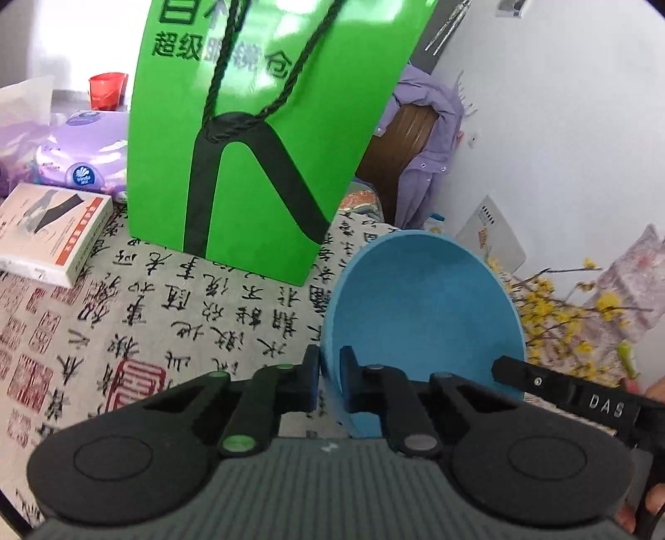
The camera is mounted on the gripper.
Prompt: Roughly how far is the blue bowl seen at (424, 307) from pixel (531, 204) in the actual scene, in centimetres?
Response: 116.0 cm.

Prompt: Roughly how far is the calligraphy-print tablecloth seen at (158, 315) from the green paper bag seen at (257, 124) in the actual scene, in centimetres?
Response: 15.6 cm.

Prompt: Roughly how far is pixel (345, 187) from pixel (147, 326) in the actual scene, in centimetres?
Response: 17.9 cm.

Prompt: Roughly how far is pixel (375, 78) from pixel (417, 83) in the actual scene, in centimetres?
Response: 74.7 cm.

Prompt: Roughly how far is pixel (519, 376) from pixel (444, 322) in the actual scene, in centimetres?
Response: 7.0 cm.

Prompt: Need the closer of the blue bowl seen at (424, 307) and the green paper bag seen at (257, 124) to the camera.
Response: The green paper bag.

